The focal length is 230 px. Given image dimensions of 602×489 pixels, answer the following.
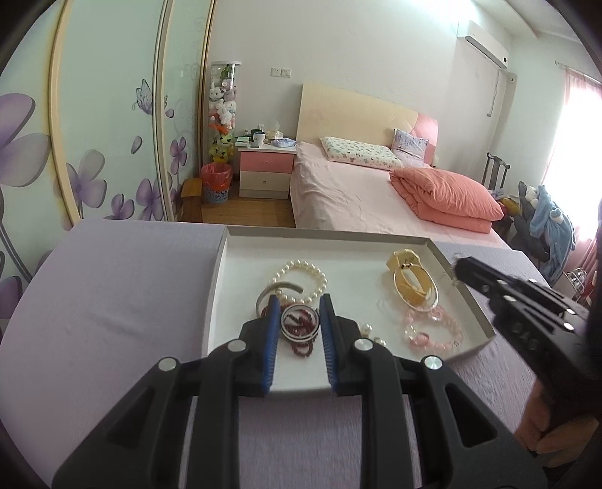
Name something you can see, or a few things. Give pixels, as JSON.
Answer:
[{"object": "red bead strand", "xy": [298, 325]}]

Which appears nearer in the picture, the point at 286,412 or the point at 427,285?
the point at 286,412

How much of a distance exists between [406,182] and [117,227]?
1.542 meters

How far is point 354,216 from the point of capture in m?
1.068

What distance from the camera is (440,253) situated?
0.326m

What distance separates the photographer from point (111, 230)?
0.298 metres

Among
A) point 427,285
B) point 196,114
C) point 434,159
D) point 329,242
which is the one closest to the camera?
point 427,285

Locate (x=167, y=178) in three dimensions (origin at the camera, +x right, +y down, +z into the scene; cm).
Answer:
(-84.4, -42.6, 125.6)

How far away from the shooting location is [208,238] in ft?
1.055

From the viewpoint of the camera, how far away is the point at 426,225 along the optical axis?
1.148 m

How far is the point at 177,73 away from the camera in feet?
3.429

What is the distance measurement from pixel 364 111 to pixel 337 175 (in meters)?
0.949

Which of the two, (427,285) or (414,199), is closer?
(427,285)

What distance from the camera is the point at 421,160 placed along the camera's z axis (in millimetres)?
1989

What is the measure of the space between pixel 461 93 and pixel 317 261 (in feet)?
9.487

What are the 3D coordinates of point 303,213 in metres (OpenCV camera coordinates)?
(0.017, -0.190, 1.354)

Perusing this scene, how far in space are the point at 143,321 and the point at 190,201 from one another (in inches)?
58.06

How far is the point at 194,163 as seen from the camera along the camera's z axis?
1.814 m
